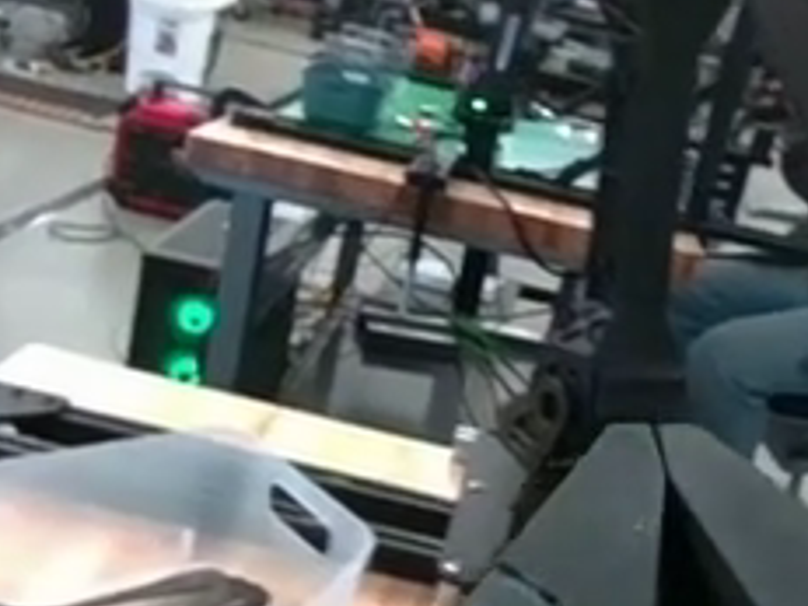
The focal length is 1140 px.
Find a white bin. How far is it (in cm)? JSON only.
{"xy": [180, 5], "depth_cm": 474.3}
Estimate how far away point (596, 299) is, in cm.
65.0
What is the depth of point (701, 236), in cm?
176.5
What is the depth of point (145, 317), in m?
2.155
